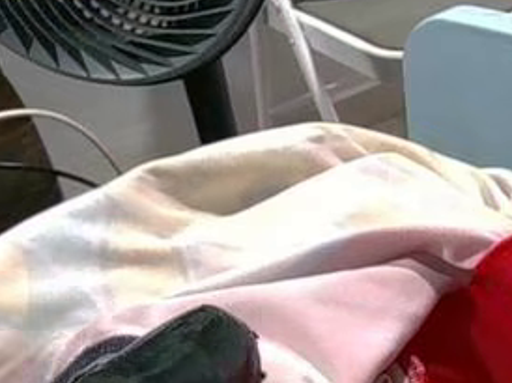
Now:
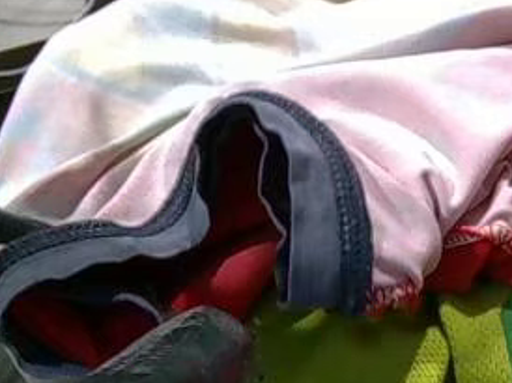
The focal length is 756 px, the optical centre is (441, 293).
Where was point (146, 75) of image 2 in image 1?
[32, 307]
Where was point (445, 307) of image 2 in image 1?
out of view
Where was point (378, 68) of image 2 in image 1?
[261, 291]
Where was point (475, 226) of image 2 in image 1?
out of view
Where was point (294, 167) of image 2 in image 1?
out of view
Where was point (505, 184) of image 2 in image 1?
out of view
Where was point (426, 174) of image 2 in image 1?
out of view
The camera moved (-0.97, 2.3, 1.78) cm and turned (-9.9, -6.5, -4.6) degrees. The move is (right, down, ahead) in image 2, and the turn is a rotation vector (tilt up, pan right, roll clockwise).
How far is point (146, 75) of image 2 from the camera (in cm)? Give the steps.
Same point in image 1: (32, 307)
Lens distortion: small
With the camera's turn undone = (32, 307) rotated by (9.9, 6.5, 4.6) degrees = (137, 150)
Shift in y = 150 - 75 = 75 px
Pixels from centre = 150 - 293 = -143 px
Depth = (focal length * move down - pixels from centre * move ahead) / shift = (756 * 2.3 - (-143) * 1.78) / 75 = (1738.8 - (-254.54)) / 75 = 1993.34 / 75 = 26.6 cm
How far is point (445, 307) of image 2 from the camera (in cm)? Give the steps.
Same point in image 1: out of view, so can't triangulate
Depth ~ 21.8 cm
